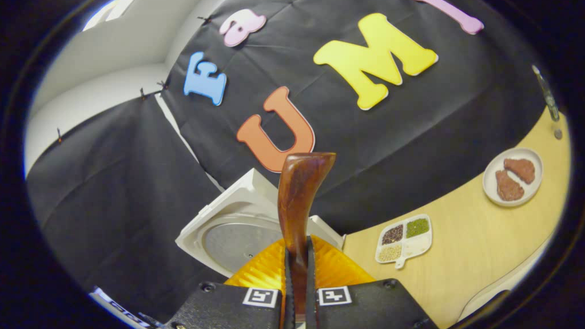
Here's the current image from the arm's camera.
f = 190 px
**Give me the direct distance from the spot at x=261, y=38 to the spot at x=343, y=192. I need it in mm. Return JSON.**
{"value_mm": 728}

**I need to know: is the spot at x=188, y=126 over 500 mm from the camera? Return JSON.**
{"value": true}

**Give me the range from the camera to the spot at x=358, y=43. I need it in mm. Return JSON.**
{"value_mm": 432}

